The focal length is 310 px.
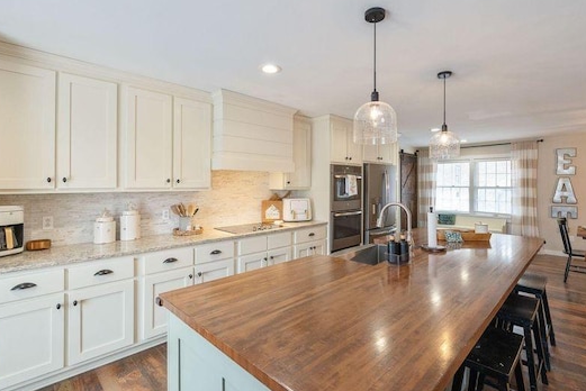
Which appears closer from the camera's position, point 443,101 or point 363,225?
point 443,101

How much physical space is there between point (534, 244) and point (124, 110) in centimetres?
370

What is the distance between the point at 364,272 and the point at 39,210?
2543 mm

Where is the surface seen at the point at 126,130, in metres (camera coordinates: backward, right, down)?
(-2.64, -1.39, -0.55)

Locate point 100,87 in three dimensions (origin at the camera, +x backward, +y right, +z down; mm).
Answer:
(-2506, -1527, -873)

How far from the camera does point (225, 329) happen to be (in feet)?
3.66

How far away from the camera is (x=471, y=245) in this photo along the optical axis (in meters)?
2.53

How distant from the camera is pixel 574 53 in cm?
198

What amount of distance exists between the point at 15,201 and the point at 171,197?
115 cm

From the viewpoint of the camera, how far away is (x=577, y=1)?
55.7 inches

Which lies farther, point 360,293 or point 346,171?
point 346,171

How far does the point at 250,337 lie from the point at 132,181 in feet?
6.94

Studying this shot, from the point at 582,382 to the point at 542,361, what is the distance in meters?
0.31

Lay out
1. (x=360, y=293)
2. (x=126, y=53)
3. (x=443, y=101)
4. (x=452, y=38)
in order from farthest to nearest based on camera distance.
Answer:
1. (x=443, y=101)
2. (x=126, y=53)
3. (x=452, y=38)
4. (x=360, y=293)

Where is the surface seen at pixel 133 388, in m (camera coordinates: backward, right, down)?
(-2.17, -1.06, 1.28)

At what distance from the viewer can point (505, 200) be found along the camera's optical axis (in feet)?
19.9

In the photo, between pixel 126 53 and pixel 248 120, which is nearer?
pixel 126 53

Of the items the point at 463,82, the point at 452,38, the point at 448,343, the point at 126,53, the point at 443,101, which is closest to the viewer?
the point at 448,343

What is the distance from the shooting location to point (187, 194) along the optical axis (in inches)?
131

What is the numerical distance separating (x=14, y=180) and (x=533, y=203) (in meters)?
7.31

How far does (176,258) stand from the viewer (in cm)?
265

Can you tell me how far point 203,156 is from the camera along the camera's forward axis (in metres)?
3.11

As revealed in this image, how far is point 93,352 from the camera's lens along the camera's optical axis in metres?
2.33
